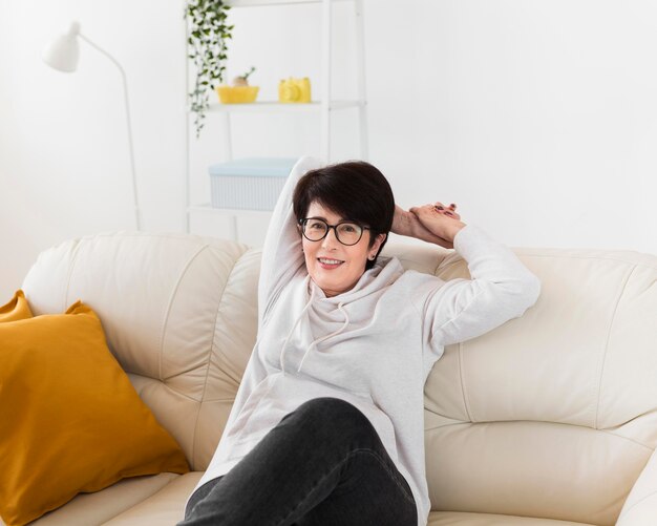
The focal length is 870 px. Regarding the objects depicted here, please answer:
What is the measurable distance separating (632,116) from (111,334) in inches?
73.2

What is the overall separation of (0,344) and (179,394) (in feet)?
1.41

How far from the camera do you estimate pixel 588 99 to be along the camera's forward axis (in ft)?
9.73

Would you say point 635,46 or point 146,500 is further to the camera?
point 635,46

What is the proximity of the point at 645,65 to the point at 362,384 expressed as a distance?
174cm

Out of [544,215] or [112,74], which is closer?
[544,215]

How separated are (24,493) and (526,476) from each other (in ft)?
3.40

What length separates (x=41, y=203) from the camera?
4102 mm

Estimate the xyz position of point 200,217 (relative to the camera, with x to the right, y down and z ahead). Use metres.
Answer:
(-0.55, -0.20, 3.76)

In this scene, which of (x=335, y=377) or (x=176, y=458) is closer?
(x=335, y=377)

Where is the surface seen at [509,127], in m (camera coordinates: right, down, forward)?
(0.65, -0.49, 3.11)

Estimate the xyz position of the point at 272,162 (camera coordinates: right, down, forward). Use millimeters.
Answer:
(-208, -374, 3217)

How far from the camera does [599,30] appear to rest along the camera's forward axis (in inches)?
114

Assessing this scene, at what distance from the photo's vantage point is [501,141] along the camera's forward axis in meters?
3.13

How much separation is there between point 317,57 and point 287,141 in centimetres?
37

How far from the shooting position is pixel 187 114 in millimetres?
3293

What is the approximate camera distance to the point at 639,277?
173 cm

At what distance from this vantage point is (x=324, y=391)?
5.72 feet

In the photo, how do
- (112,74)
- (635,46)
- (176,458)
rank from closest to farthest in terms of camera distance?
(176,458)
(635,46)
(112,74)

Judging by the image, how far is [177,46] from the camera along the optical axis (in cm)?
360

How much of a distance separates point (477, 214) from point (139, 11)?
5.44 ft

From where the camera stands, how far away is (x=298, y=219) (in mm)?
1935

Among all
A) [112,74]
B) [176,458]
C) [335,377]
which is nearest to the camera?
[335,377]
